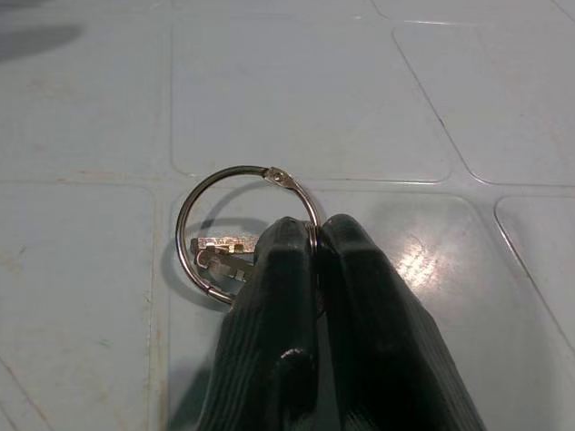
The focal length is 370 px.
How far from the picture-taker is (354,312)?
2.54 inches

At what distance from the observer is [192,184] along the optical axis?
12.2cm

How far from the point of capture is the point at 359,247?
79mm

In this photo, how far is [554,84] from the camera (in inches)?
6.61

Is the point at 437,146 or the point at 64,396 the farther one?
the point at 437,146

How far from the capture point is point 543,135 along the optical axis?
148 millimetres

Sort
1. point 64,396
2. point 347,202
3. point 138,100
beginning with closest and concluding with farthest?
1. point 64,396
2. point 347,202
3. point 138,100

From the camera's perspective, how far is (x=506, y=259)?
4.51 inches

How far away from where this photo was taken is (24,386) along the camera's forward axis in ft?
0.282

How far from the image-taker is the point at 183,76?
0.154 m

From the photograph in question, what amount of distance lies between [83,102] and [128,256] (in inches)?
2.98

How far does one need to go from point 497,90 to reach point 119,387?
18.2 centimetres

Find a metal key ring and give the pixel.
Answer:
(236,227)

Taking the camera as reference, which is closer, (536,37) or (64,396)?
(64,396)

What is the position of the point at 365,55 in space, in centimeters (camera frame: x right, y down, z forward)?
(3.7, -7.5, 17.2)

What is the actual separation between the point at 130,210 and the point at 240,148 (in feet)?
0.138

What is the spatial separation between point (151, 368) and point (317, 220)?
0.067 m

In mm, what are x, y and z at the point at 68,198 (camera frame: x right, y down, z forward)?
(-70, -5, 117)
